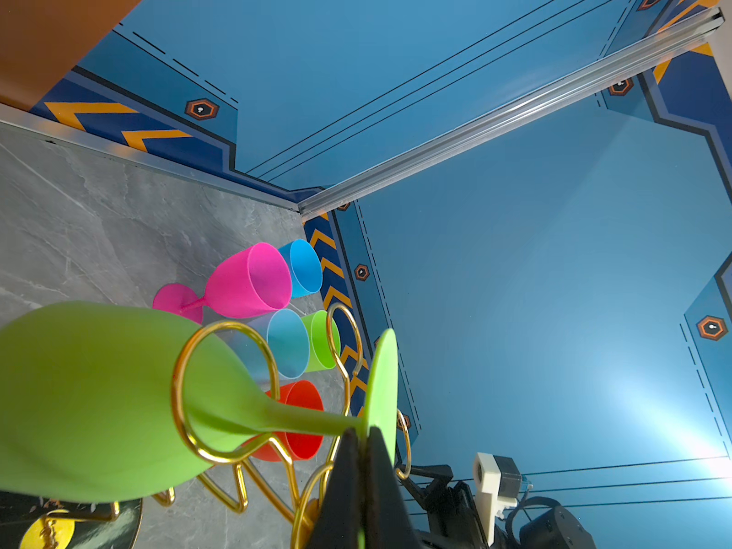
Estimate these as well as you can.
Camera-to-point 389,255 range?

~84 centimeters.

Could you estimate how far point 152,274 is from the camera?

~42 centimeters.

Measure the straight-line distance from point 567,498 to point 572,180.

~67 centimeters.

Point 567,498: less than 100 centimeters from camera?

Yes.

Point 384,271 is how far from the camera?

~85 centimeters.

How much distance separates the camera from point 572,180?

~69 centimeters.

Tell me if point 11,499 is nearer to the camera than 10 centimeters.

No.

